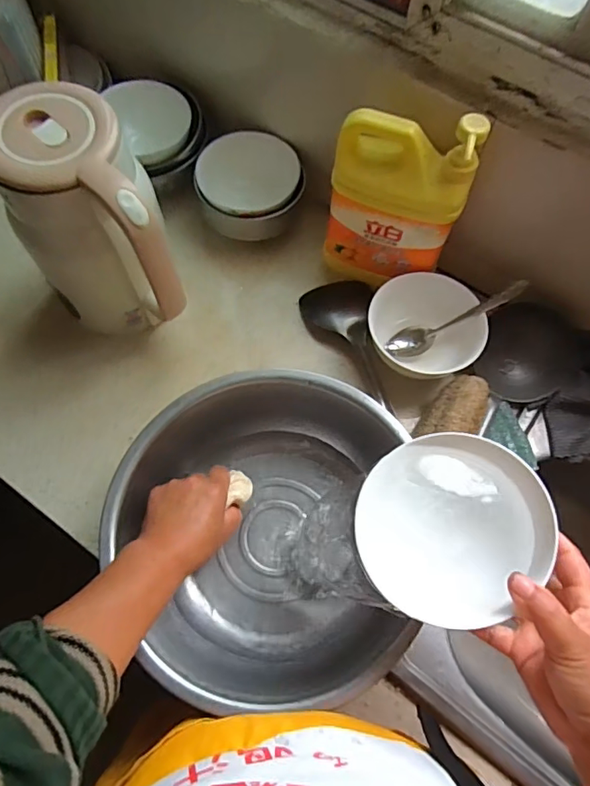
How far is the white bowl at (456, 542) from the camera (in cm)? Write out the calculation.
Opposite edges: (353, 531), (558, 531)
True span across the view ≈ 15.6 cm
Span in the image = 558 - 353 = 205 px
Focal length ≈ 500 px
Distance = focal length * true span / span in the image = 500 * 15.6 / 205 = 38.0 cm
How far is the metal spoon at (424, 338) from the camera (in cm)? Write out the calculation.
Opposite edges: (384, 348), (525, 288)
True span across the view ≈ 18.3 cm
Span in the image = sqrt((525 - 384)^2 + (348 - 288)^2) = 153 px
Distance = focal length * true span / span in the image = 500 * 18.3 / 153 = 59.8 cm
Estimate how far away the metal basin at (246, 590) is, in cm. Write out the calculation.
Opposite edges: (259, 371), (259, 710)
True span across the view ≈ 34.3 cm
Span in the image = 710 - 371 = 339 px
Distance = focal length * true span / span in the image = 500 * 34.3 / 339 = 50.6 cm
